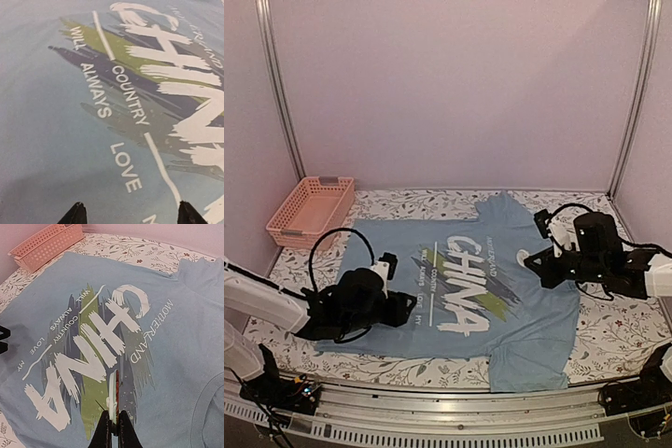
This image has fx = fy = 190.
How much do the fingers need to go left or right to get in line with the shirt at pixel [20, 93]? Left 10.5cm.
How much more forward travel do the fingers need to be level with the shirt at pixel [20, 93]? 9.0cm.
